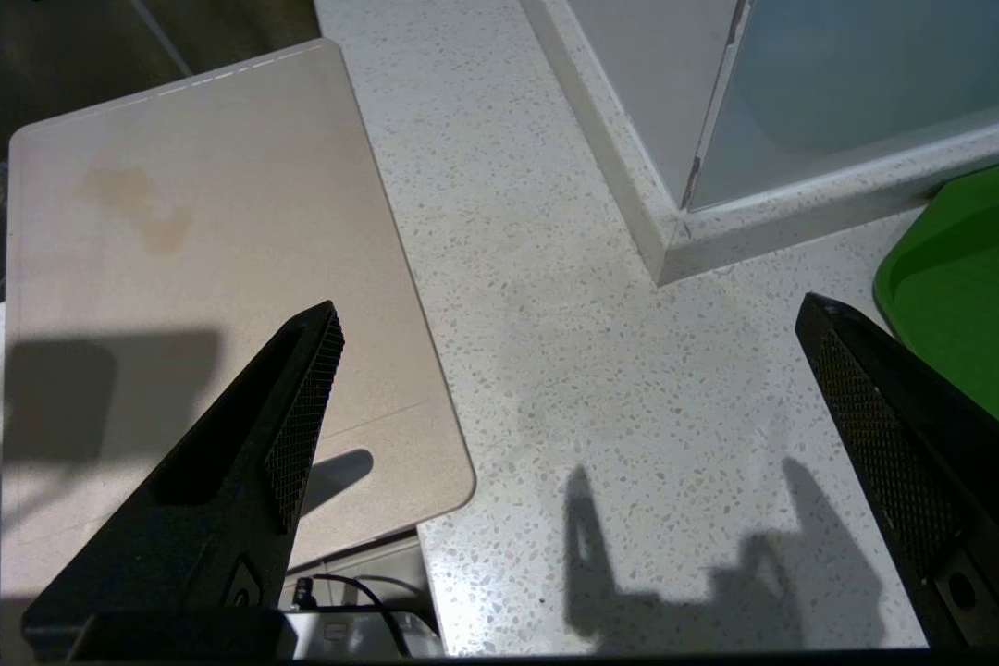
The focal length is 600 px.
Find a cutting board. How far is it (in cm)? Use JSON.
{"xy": [202, 277], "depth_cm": 38.2}
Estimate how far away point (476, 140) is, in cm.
42.0
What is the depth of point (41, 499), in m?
0.325
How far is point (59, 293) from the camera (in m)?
0.383
